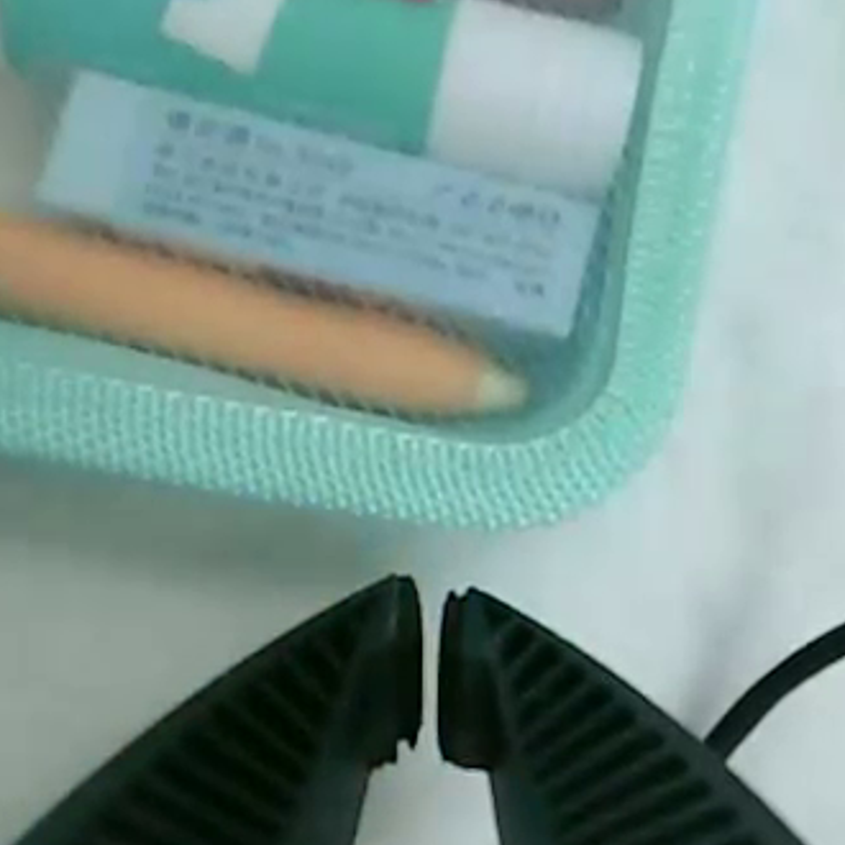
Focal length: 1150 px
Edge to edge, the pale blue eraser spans 21 millimetres.
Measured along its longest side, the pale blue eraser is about 76 millimetres.
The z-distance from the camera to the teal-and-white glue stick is 161 millimetres.
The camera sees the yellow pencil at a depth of 159 millimetres.
